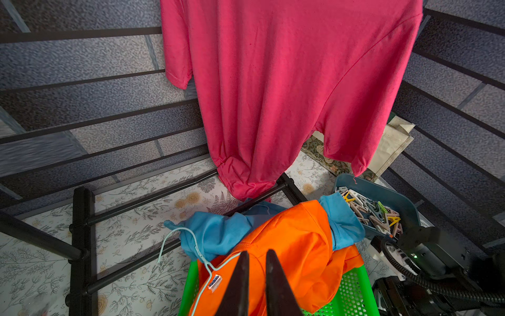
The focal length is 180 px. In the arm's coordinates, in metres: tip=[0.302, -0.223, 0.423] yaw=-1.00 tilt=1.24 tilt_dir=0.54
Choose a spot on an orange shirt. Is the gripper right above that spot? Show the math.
Orange shirt: pixel (295, 233)
Going straight down, the gripper lands at: (255, 257)
Offset right in the picture: about 0.094 m
Offset up in the picture: about 0.105 m
Picture right, in the arm's axes = (cos(yaw), sin(yaw)) = (cos(-1.00), sin(-1.00)) = (0.540, -0.841)
Picture up, in the arm's axes = (-sin(yaw), cos(yaw)) = (0.841, 0.540)
Move = offset right * picture right + offset up * picture up = 0.094 * (0.540, -0.841) + 0.105 * (0.841, 0.540) = (0.139, -0.022) m
Goal = tip + move = (0.302, -0.223) + (0.139, -0.022) = (0.441, -0.245) m
Distance to move = sqrt(0.139^2 + (-0.022)^2) = 0.141 m
Lined up (within 0.02 m)? 0.141 >= 0.02, so no
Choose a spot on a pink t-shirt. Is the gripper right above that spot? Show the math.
Pink t-shirt: pixel (297, 67)
Going straight down, the gripper lands at: (255, 257)
Offset right in the picture: about 0.071 m
Offset up in the picture: about 0.281 m
Picture right, in the arm's axes = (cos(yaw), sin(yaw)) = (cos(-1.00), sin(-1.00)) = (0.540, -0.841)
Picture up, in the arm's axes = (-sin(yaw), cos(yaw)) = (0.841, 0.540)
Move = offset right * picture right + offset up * picture up = 0.071 * (0.540, -0.841) + 0.281 * (0.841, 0.540) = (0.275, 0.092) m
Goal = tip + move = (0.302, -0.223) + (0.275, 0.092) = (0.577, -0.131) m
Distance to move = sqrt(0.275^2 + 0.092^2) = 0.290 m
Lined up (within 0.02 m)? 0.290 >= 0.02, so no
